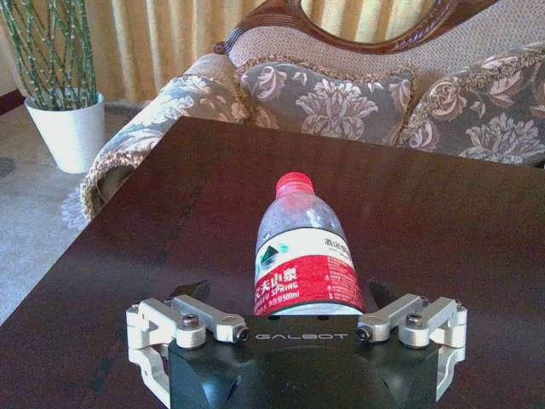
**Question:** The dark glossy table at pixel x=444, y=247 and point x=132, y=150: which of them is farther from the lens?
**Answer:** point x=132, y=150

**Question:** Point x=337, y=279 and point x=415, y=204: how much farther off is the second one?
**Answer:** about 16.5 cm

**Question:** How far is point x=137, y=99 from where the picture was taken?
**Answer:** about 221.9 cm

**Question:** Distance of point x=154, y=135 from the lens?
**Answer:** about 82.3 cm

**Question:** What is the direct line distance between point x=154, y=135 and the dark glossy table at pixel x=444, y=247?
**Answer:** about 72.0 cm

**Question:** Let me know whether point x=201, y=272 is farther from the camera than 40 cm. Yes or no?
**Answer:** no

